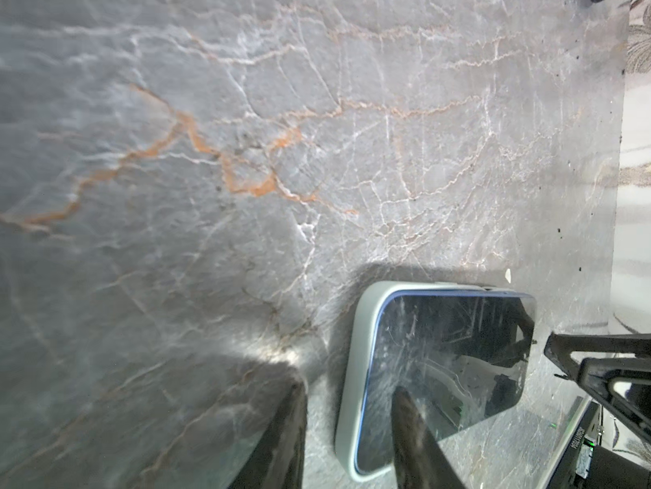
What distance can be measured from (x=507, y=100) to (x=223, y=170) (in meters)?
0.193

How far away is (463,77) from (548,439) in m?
0.357

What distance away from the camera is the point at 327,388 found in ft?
0.351

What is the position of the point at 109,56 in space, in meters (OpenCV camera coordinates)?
(-0.049, -0.040, 0.066)

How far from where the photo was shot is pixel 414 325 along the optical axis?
0.114 m

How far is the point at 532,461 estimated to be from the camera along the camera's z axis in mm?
254

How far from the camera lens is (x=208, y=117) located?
77 millimetres

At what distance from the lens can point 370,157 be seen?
0.362 ft

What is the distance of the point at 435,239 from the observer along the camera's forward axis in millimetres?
140

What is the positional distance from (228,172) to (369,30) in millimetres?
78

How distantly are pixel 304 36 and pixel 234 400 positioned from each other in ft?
0.367

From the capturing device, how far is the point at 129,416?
7.3 centimetres

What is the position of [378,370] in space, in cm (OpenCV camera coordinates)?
(2.1, 4.6, 10.5)

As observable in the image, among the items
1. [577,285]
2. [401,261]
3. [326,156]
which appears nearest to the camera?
[326,156]

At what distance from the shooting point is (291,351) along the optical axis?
3.83 inches

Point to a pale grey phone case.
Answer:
(352, 381)

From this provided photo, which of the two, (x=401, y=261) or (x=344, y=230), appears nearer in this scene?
(x=344, y=230)

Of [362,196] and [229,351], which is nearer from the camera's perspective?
[229,351]
